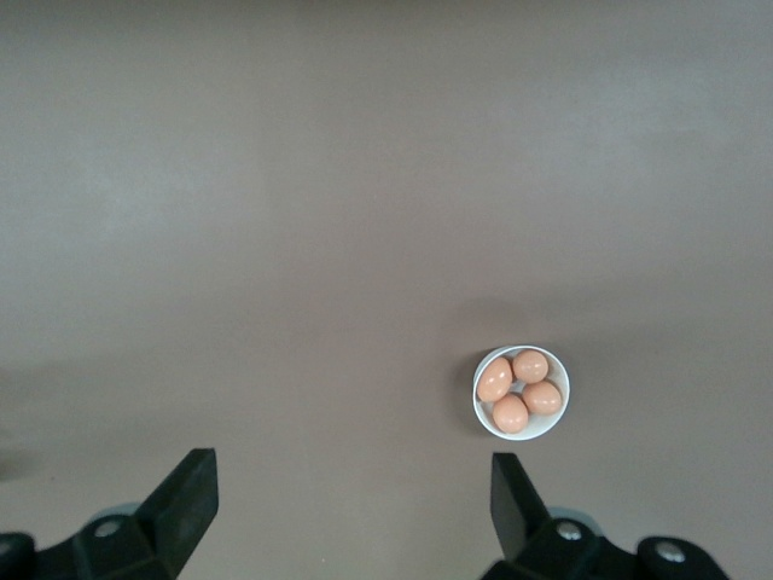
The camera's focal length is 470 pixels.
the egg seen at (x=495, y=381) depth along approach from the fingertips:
38 cm
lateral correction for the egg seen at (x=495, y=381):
Right
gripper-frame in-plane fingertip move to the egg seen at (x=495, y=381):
14 cm to the right, 9 cm down
